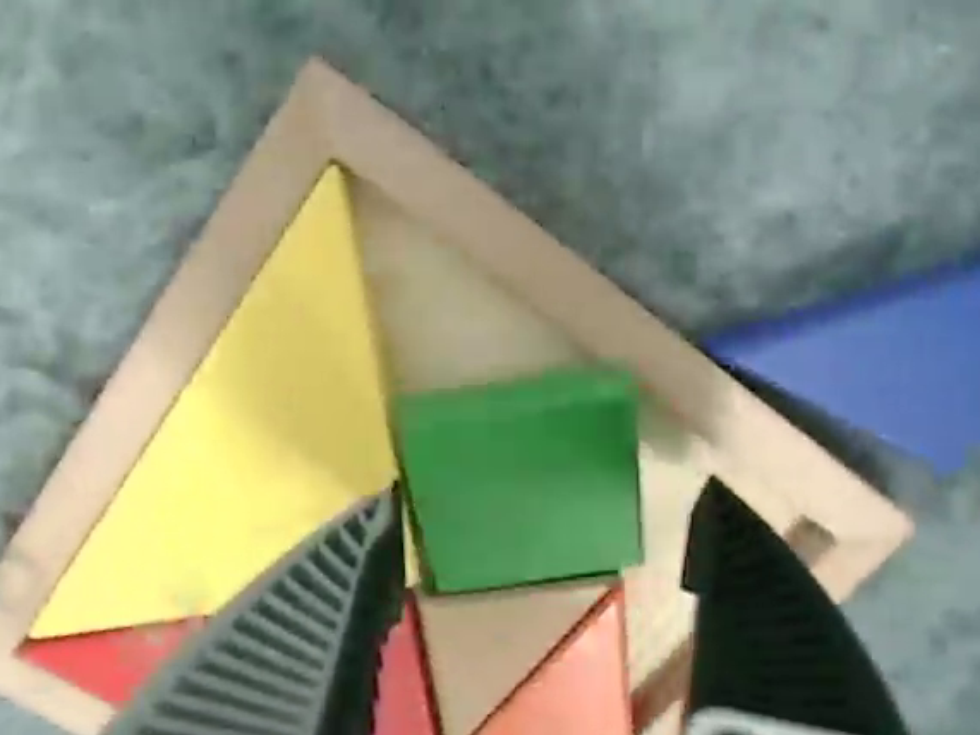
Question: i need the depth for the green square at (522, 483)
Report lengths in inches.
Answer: 5

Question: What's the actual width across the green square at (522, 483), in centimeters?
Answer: 3

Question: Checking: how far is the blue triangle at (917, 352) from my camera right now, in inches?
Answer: 4

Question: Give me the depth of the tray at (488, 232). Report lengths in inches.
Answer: 4

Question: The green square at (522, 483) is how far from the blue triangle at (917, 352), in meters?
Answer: 0.06

